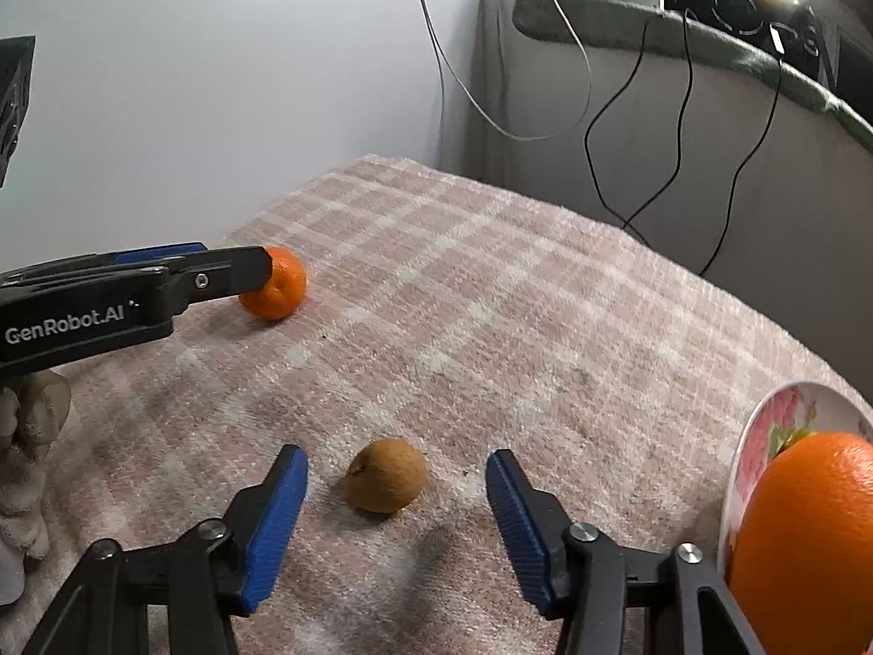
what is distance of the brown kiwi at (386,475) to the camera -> 121 millimeters.
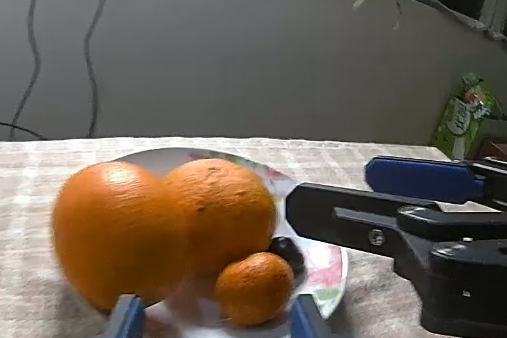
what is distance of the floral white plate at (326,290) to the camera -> 209 millimeters.
